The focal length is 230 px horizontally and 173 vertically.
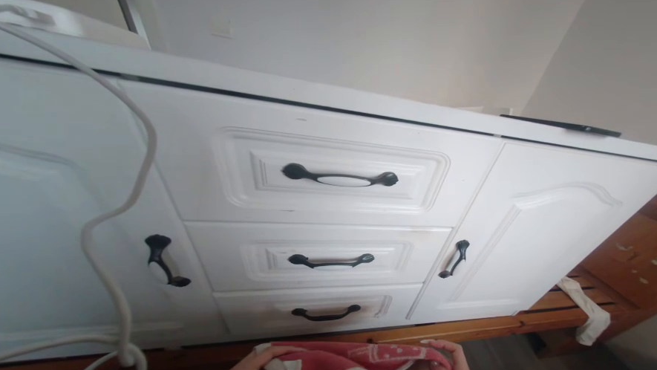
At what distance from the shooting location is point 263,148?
0.296m

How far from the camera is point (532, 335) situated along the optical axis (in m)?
0.836

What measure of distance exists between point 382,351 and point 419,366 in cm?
6.5

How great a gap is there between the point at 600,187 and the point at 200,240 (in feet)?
2.168

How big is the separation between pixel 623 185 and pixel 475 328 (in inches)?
26.34

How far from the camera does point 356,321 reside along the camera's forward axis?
1.784 ft

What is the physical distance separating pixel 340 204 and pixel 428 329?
0.668m

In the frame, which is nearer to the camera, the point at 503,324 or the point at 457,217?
the point at 457,217

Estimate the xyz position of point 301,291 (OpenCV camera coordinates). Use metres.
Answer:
(-0.055, 0.283, 0.464)

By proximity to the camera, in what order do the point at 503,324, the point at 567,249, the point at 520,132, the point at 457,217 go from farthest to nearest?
the point at 503,324 → the point at 567,249 → the point at 457,217 → the point at 520,132

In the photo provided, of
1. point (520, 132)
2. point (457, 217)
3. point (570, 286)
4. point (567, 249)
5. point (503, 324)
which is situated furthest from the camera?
point (570, 286)

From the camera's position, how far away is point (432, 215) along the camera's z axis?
1.110ft

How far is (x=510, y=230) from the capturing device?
354 millimetres

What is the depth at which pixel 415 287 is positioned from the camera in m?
0.451

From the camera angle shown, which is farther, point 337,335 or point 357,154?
point 337,335

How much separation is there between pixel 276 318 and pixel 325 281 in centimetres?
19.1

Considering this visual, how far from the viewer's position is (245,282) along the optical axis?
0.449 m

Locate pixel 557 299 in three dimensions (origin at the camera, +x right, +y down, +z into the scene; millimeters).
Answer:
(881, 594, 633)

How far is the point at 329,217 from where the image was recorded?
34.8 cm

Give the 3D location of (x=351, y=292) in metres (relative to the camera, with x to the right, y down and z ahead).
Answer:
(0.043, 0.301, 0.463)

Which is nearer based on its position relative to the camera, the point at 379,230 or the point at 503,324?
the point at 379,230

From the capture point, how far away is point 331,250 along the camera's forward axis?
396 millimetres

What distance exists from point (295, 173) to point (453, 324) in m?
0.795
